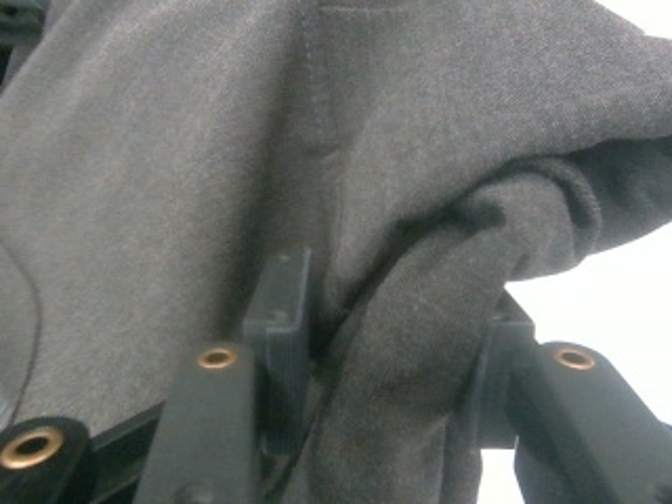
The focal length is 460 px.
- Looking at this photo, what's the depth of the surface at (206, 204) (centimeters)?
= 12.7
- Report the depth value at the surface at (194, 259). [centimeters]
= 12.3
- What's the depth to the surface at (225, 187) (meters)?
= 0.129
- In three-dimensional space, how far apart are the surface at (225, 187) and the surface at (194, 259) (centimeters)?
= 2.2
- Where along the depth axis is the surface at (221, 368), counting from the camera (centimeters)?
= 7.2
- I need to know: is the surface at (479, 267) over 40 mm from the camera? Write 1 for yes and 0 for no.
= 1
